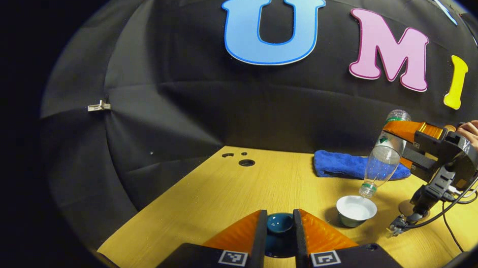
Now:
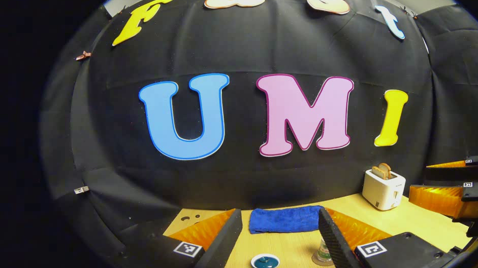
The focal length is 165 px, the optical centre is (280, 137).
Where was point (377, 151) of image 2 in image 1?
[444, 110]
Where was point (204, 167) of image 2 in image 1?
[281, 78]
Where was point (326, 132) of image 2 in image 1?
[409, 71]
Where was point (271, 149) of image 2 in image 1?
[360, 69]
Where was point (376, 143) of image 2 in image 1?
[445, 101]
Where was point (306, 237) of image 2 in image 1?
[380, 186]
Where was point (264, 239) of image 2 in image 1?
[334, 185]
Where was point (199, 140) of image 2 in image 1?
[285, 45]
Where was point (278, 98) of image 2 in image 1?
[370, 26]
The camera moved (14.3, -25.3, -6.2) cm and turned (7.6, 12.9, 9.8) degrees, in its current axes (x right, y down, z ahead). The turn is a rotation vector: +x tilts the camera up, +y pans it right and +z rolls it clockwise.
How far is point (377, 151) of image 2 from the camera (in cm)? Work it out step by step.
Match in image 1: (444, 110)
Lens distortion: too large to triangulate
Depth ≈ 66.5 cm
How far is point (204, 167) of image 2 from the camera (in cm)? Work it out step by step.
Match in image 1: (281, 78)
Lens distortion: too large to triangulate
Depth ≈ 55.3 cm
